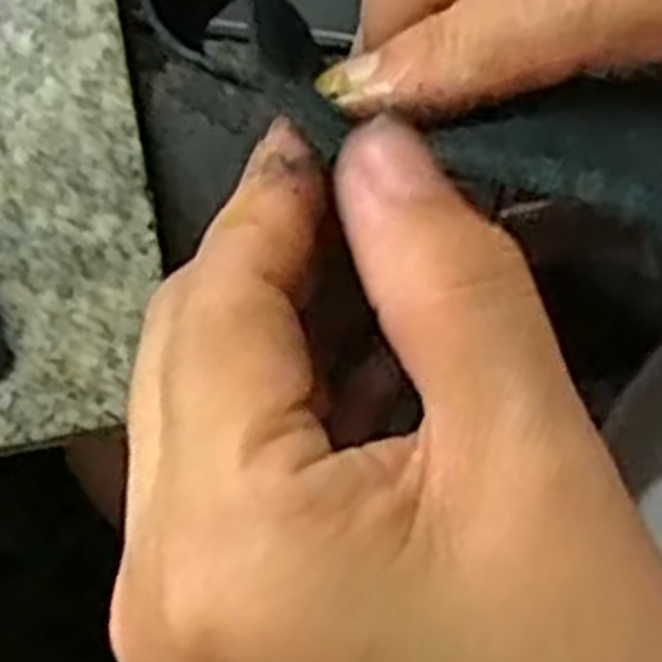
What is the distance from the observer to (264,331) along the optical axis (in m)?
0.170

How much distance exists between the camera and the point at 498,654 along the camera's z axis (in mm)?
159

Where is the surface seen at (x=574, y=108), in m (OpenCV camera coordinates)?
(0.039, -0.036, 0.195)

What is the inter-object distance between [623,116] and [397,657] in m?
0.091

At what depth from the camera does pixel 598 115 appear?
19.5 centimetres

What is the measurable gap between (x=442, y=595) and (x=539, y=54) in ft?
0.264

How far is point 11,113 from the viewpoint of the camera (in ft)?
0.856

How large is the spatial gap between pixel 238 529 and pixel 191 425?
0.016m

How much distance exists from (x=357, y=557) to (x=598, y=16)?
0.085 meters

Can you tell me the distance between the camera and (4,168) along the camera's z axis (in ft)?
0.848

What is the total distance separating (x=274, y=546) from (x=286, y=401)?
21 millimetres

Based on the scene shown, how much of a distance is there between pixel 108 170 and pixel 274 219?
0.089m

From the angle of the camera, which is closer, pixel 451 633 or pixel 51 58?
pixel 451 633

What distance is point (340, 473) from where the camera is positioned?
162mm

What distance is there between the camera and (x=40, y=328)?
0.831 ft

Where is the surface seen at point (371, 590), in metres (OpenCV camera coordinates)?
(0.005, 0.031, 0.156)

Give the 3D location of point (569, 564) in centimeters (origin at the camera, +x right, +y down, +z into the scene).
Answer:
(3.0, 2.9, 16.2)

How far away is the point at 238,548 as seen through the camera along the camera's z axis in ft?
0.506

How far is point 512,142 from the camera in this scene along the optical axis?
0.190 meters
